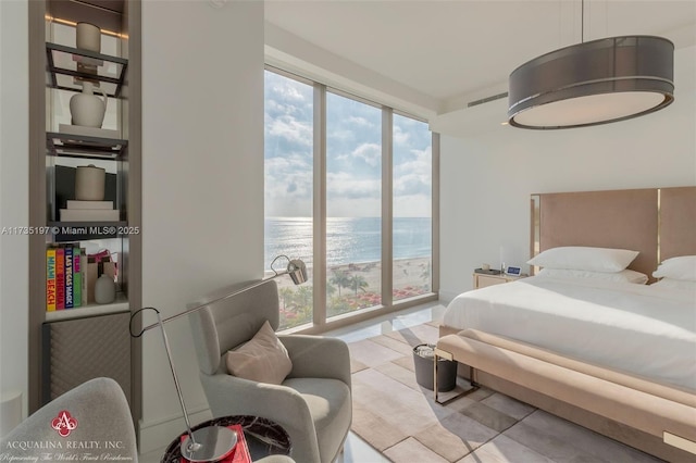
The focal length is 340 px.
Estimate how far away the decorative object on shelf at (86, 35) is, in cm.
174.0
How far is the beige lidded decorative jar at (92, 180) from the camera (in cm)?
176.2
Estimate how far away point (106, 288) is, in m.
1.80
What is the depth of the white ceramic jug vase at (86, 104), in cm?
173.7
